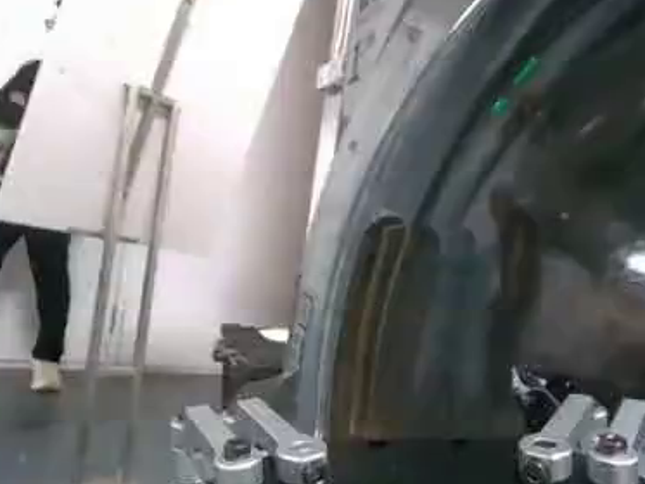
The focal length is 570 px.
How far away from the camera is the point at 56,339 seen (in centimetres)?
288.2

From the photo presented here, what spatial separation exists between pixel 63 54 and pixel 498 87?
1289 millimetres

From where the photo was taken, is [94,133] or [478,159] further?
[94,133]

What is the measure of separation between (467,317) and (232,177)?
1400 mm

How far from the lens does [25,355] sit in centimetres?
307.7

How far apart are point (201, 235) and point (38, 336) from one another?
5.373ft

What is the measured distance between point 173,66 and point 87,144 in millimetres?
291

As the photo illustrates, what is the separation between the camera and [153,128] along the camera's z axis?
151.5 cm

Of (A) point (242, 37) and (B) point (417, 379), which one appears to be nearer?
(B) point (417, 379)

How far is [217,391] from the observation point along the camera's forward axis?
310.3 centimetres

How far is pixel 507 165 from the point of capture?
12.60 inches

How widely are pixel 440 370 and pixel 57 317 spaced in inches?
114.17

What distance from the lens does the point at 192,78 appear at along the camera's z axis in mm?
1540

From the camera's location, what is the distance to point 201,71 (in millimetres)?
1549

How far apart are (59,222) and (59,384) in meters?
1.64

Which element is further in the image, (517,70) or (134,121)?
(134,121)

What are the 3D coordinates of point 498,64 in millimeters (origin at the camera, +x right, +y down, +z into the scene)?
(91, -91, 288)

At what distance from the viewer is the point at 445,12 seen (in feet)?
1.09

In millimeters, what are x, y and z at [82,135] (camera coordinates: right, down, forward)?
(-562, -250, 1415)

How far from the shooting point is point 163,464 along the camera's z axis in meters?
1.84

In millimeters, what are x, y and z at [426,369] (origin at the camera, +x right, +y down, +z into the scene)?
(64, 78, 344)
